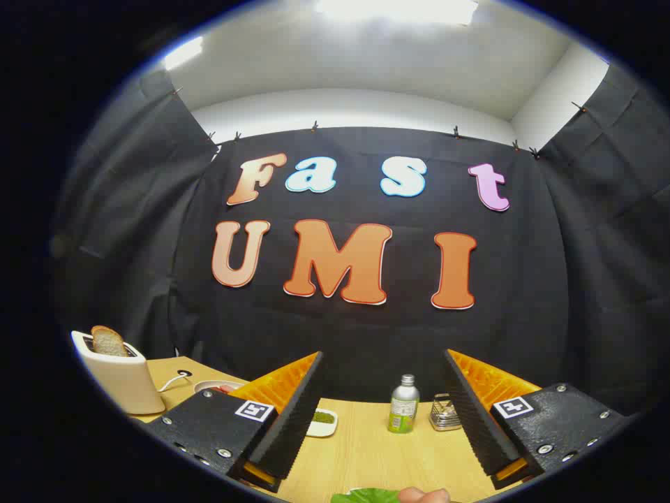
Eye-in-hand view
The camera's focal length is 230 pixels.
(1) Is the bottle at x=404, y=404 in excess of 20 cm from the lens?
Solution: Yes
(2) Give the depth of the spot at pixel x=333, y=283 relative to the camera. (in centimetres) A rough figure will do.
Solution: Its depth is about 79 cm.
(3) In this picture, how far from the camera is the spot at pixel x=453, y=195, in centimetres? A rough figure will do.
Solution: 83 cm from the camera.
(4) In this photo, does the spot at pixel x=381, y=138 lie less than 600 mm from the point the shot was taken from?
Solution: No
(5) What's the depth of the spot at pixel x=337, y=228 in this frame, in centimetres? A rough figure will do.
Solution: 88 cm from the camera.
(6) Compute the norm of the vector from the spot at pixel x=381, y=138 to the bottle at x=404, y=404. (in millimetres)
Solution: 1253 mm
